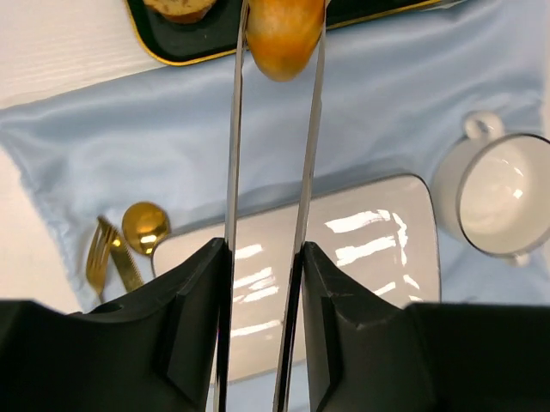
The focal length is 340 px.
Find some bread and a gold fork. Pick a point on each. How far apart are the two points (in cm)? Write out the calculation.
Bread: pixel (284, 27), depth ≈ 18.0 cm
Gold fork: pixel (98, 255), depth ≈ 29.3 cm
Gap across the image ≈ 21.1 cm
Depth gap = 29.3 - 18.0 = 11.3 cm
Distance = √(gap across the image² + depth gap²) = √(21.1² + 11.3²) = 23.9 cm
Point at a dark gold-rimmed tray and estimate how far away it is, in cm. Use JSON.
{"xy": [176, 45], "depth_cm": 26.7}
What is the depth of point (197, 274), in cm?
10.2
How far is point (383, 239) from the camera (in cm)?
31.1
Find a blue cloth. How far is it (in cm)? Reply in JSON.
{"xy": [98, 149], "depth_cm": 27.2}
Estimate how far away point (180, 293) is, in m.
0.086
